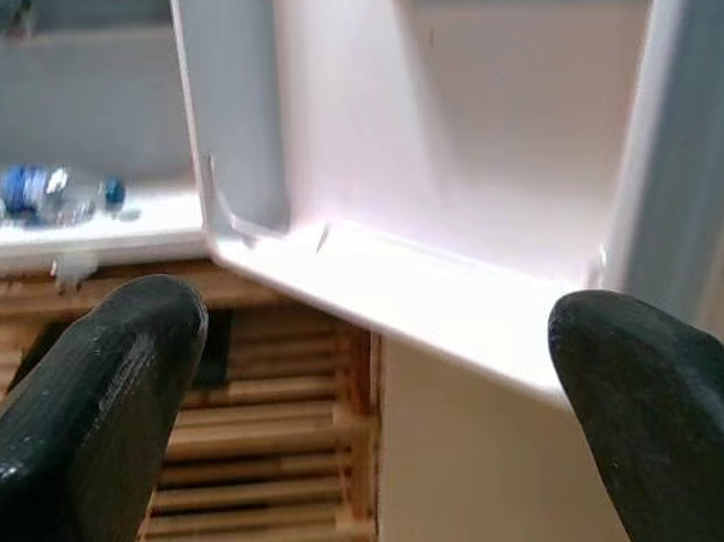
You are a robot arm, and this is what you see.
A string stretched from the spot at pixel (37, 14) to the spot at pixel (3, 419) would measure 81 centimetres.
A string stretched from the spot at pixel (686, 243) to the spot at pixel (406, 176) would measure 16 centimetres.
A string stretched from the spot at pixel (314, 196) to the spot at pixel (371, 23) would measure 14 centimetres.
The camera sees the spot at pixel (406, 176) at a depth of 36 centimetres.
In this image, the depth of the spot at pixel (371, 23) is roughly 34 centimetres.
